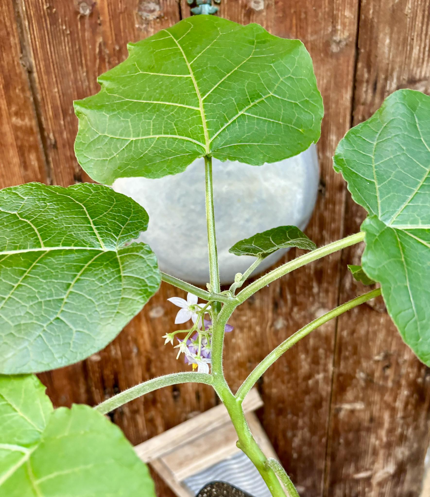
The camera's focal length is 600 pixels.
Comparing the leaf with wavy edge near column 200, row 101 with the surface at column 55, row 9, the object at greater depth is the surface at column 55, row 9.
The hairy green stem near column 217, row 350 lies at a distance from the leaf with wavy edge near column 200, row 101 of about 17.1 cm.
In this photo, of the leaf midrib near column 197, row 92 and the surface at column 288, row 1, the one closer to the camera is the leaf midrib near column 197, row 92.
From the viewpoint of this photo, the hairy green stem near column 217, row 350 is 39.1 cm away.
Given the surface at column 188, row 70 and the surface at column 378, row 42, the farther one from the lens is the surface at column 378, row 42.
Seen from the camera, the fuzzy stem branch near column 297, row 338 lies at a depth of 39.3 cm.
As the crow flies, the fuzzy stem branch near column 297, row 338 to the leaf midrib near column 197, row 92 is 18.1 cm.
